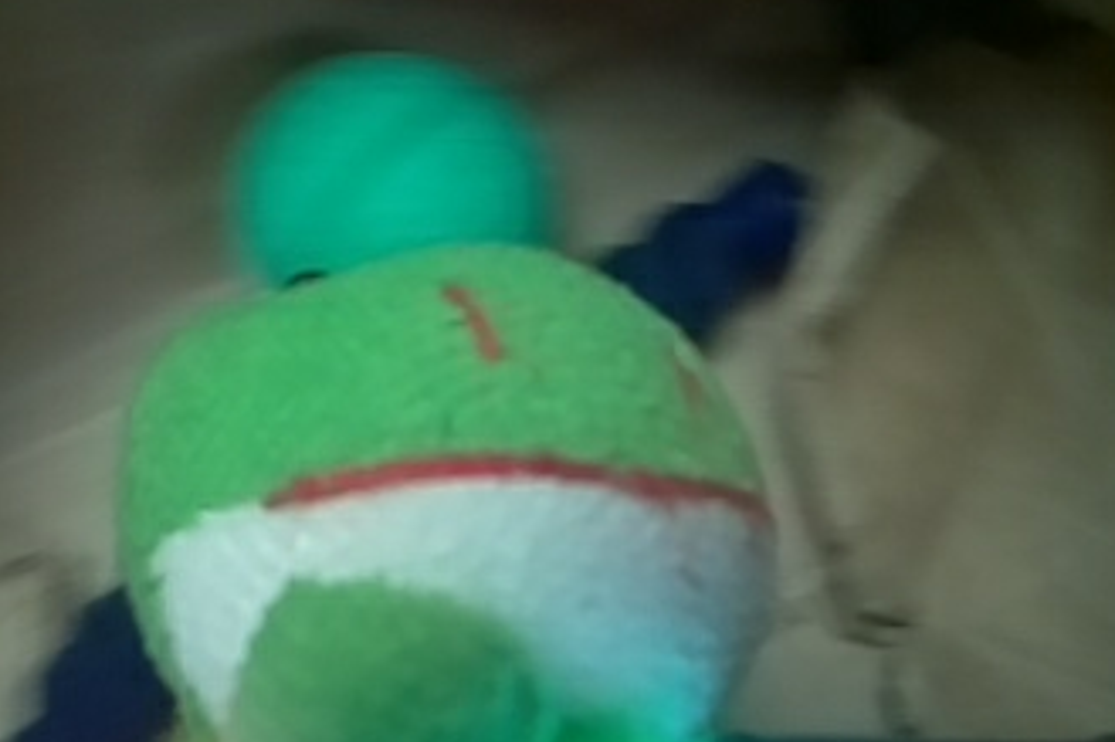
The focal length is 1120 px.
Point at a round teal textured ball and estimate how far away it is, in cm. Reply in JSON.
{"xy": [377, 157], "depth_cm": 13.6}
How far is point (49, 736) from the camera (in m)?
0.143
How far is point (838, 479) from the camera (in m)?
0.156
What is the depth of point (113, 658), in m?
0.147
